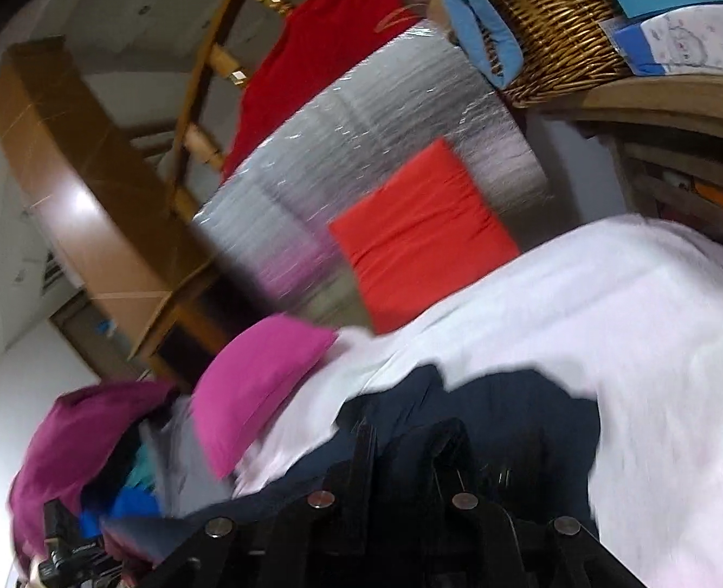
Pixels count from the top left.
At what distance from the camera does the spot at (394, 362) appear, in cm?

61.0

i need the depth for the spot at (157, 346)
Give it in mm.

1057

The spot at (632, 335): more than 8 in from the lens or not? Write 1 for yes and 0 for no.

1

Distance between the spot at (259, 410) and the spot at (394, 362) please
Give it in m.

0.298

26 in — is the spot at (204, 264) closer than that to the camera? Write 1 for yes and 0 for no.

0

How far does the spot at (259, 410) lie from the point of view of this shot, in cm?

63.8

